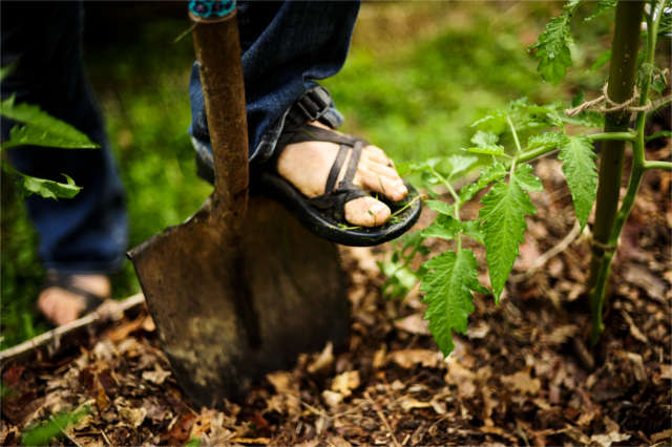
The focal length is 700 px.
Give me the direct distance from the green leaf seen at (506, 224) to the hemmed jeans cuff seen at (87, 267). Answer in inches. About 27.6 inches
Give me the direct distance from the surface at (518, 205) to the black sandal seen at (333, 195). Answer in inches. About 8.1 inches
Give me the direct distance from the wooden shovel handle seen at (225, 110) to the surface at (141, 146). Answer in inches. About 29.1 inches
